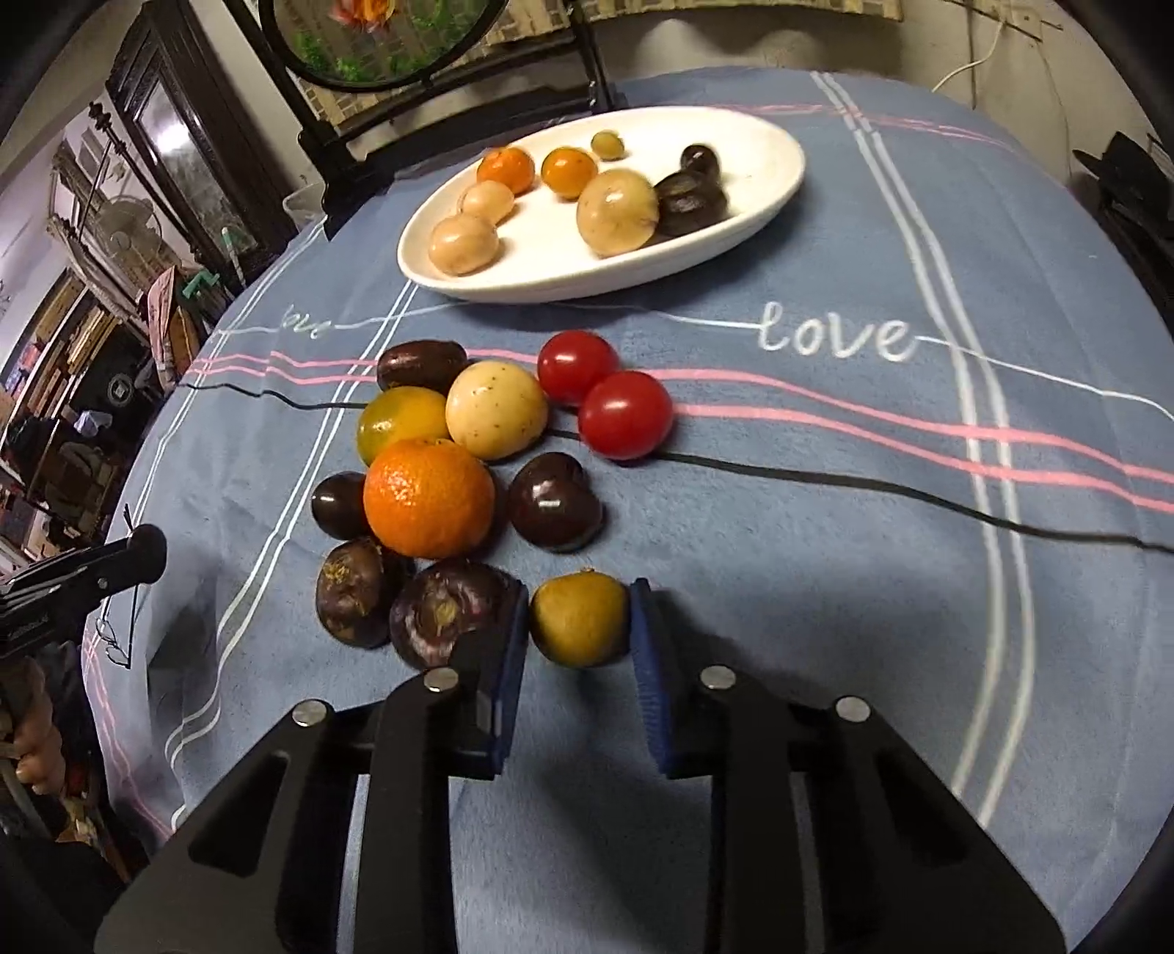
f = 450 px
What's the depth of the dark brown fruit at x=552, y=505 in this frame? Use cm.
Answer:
13.7 cm
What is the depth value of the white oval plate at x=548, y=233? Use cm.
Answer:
24.4 cm
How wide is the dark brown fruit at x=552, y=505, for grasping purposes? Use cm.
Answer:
2.8 cm
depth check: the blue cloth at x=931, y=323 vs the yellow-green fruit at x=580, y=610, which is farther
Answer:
the blue cloth
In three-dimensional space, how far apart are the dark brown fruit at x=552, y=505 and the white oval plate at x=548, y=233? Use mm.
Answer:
190 mm
